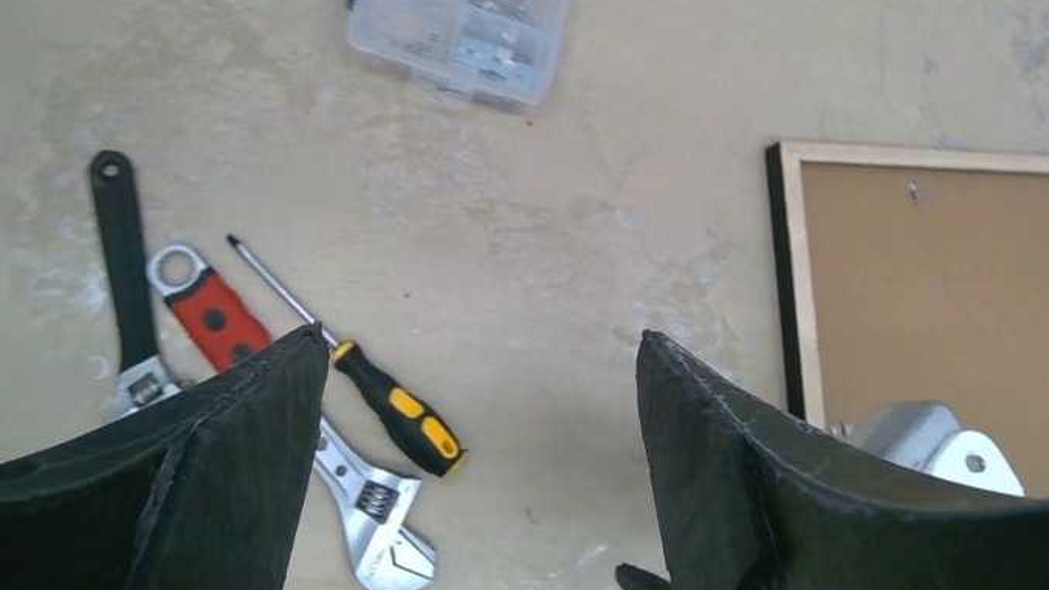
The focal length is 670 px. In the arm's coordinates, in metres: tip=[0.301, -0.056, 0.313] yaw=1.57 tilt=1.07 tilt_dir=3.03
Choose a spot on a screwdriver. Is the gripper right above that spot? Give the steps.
Screwdriver: at (419, 431)
Spot straight below the gripper: (405, 367)
Offset right in the image ~ 0.008 m
Offset up in the image ~ -0.038 m
Image right, in the arm's axes = (cos(yaw), sin(yaw)) = (cos(1.57), sin(1.57)) = (0.001, 1.000)
Image up, in the arm's axes = (-sin(yaw), cos(yaw)) = (-1.000, 0.001)
Move = offset right * image right + offset up * image up = 0.008 * (0.001, 1.000) + (-0.038) * (-1.000, 0.001) = (0.038, 0.008) m
New position = tip + move = (0.301, -0.056) + (0.038, 0.008) = (0.339, -0.048) m
Distance to move = sqrt(0.038**2 + 0.008**2) = 0.039 m
Lined up (within 0.02 m)? 0.039 >= 0.02, so no
